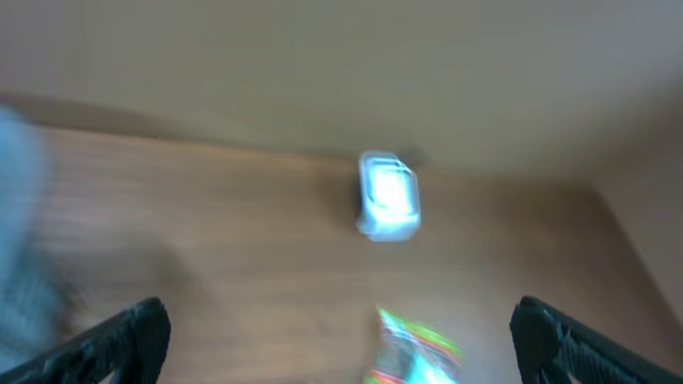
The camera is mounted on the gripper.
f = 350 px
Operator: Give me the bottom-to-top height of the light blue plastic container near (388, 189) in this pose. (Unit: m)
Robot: 0.089
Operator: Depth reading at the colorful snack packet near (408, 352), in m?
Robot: 0.525
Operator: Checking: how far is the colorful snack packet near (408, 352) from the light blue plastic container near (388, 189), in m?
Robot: 0.262
